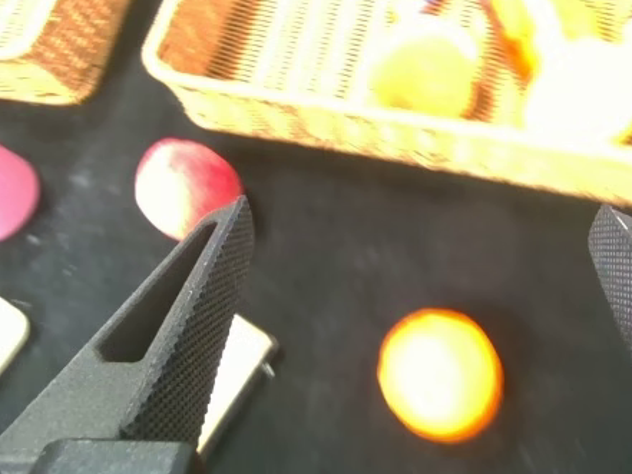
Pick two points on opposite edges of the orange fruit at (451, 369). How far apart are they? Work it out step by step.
Actual size ≈ 6.8 cm
Opposite edges: (387, 402), (493, 349)
Size in pixels = sqrt((493 - 387)^2 + (402 - 349)^2) = 119 px
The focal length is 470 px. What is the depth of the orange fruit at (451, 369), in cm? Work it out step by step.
Distance = focal length * actual size / size in pixels = 470 * 6.8 / 119 = 26.9 cm
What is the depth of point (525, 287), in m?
0.331
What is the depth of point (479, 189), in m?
0.358
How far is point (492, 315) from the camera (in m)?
0.326
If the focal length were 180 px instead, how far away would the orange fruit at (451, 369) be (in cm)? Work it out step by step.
Distance = focal length * actual size / size in pixels = 180 * 6.8 / 119 = 10.3 cm
